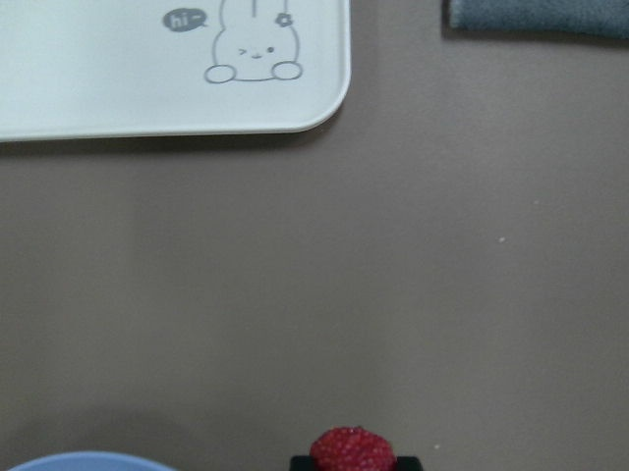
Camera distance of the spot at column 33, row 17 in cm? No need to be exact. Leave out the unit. 30
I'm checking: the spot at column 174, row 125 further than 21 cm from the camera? Yes
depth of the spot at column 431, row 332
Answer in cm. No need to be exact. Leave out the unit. 25
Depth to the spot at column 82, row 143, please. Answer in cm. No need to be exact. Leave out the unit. 29
